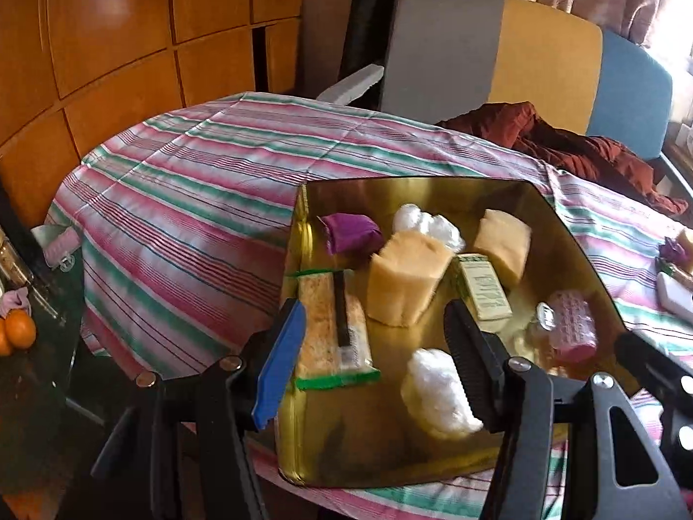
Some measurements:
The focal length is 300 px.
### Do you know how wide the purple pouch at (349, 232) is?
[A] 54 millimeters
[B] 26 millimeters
[A]

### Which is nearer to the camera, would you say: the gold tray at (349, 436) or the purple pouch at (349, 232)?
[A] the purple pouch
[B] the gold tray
[B]

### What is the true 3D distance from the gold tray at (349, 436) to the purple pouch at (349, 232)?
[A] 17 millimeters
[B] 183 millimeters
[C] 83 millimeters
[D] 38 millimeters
[B]

